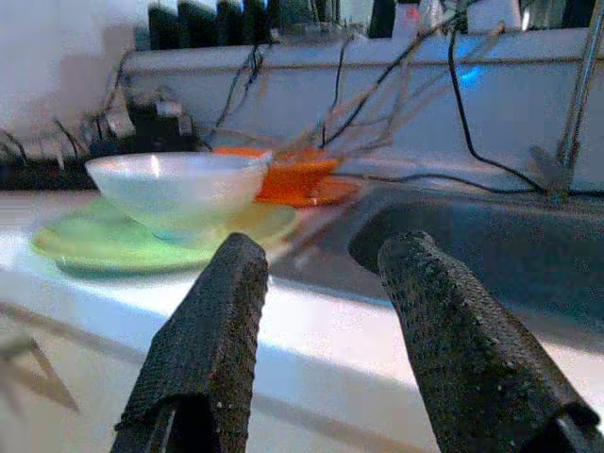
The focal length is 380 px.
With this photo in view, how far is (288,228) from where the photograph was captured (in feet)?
1.18

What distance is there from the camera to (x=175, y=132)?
2.484ft

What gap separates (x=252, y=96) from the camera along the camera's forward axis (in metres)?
0.75

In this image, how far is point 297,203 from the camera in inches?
19.42

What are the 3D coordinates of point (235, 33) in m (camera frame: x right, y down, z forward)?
(-0.138, -0.405, 0.804)

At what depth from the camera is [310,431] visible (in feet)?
0.69

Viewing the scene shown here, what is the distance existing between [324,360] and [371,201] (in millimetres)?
366

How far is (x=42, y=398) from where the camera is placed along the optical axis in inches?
14.07

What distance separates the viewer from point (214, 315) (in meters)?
0.07

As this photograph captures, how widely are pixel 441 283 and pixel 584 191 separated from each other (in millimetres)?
627

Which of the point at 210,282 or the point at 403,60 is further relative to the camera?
the point at 403,60

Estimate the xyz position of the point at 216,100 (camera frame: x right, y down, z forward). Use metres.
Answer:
(-0.175, -0.258, 0.792)

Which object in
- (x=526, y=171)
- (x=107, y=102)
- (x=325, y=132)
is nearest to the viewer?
(x=526, y=171)

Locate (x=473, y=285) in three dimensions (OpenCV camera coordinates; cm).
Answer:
(3.3, 1.2, 7.2)

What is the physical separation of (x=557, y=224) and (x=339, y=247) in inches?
13.52

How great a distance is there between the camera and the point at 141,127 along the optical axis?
744 mm

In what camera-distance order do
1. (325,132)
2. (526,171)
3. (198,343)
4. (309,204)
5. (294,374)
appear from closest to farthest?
1. (198,343)
2. (294,374)
3. (309,204)
4. (526,171)
5. (325,132)

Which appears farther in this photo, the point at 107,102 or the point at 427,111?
the point at 107,102

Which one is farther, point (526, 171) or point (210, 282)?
point (526, 171)

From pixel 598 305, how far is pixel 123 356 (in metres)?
0.57

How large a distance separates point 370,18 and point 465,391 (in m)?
0.73

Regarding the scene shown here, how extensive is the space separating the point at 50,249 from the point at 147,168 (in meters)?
0.14

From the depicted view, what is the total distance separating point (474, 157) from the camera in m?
0.61
